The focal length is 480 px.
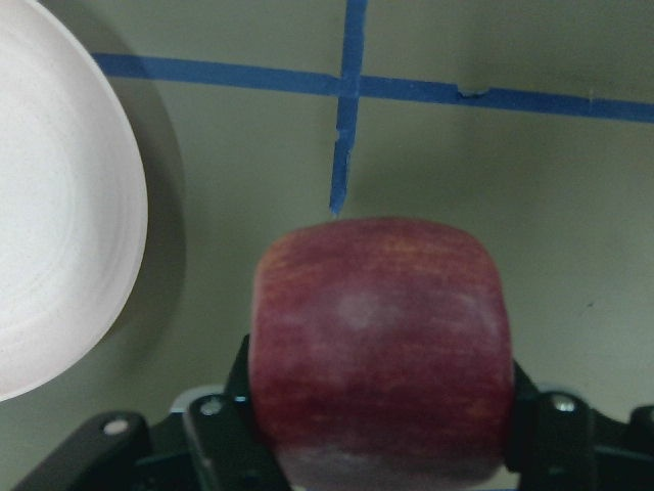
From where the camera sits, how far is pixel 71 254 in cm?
22.8

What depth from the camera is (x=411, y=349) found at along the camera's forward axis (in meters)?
0.12

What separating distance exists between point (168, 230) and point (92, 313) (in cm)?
5.1

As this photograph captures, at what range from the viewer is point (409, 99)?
0.23 m

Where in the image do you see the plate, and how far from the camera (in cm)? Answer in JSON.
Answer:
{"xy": [51, 205], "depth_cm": 22.4}

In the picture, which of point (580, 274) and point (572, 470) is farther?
point (580, 274)

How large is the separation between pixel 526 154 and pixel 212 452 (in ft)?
0.71

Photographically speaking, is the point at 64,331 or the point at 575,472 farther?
the point at 64,331

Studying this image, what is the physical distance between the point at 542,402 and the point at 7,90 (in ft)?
0.78

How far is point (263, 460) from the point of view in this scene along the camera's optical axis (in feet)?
0.27

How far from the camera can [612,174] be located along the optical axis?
0.837ft

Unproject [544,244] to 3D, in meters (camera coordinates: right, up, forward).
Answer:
(0.114, -0.001, 0.261)

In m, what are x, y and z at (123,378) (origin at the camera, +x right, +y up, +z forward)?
(-0.112, -0.072, 0.253)

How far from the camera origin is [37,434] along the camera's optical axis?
0.837ft

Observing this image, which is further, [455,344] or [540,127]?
[540,127]

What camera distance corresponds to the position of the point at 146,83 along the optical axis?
0.718 feet

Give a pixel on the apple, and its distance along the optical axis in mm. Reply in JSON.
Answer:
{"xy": [380, 349], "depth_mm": 121}

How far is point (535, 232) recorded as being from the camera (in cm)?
25.8

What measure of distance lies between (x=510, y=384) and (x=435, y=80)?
162 millimetres
